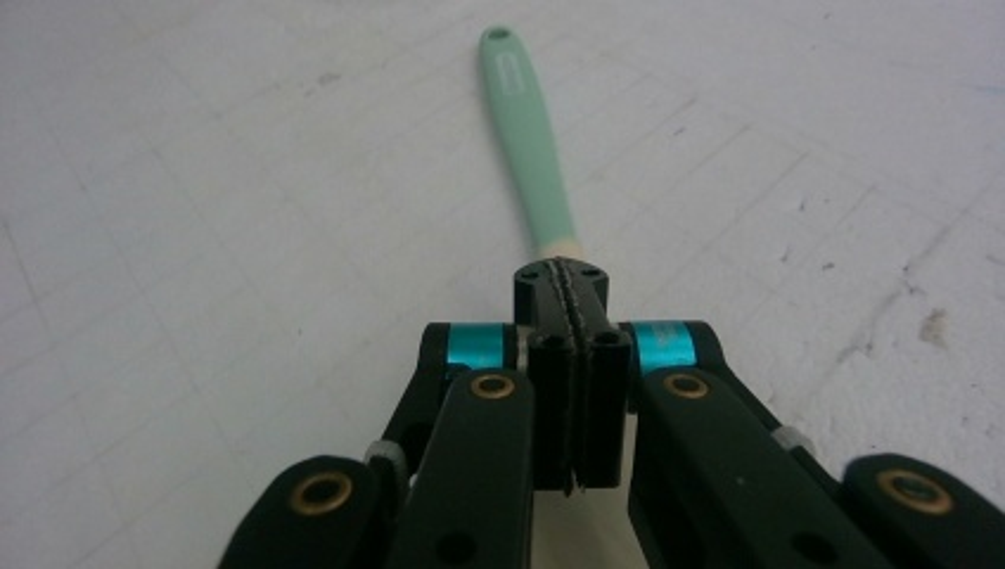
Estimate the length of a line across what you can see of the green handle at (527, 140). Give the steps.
True size ≈ 1.7 cm
Edges: (501, 149), (550, 133)
Size in pixels = √((550 - 501)² + (149 - 133)²) = 52 px
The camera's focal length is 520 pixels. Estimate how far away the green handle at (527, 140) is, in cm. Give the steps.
Depth = focal length × true size / size in pixels = 520 × 1.7 / 52 = 17.0 cm
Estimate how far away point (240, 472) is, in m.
0.111
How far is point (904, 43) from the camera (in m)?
0.179
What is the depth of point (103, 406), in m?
0.122
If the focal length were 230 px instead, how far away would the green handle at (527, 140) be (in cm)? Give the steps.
Depth = focal length × true size / size in pixels = 230 × 1.7 / 52 = 7.5 cm
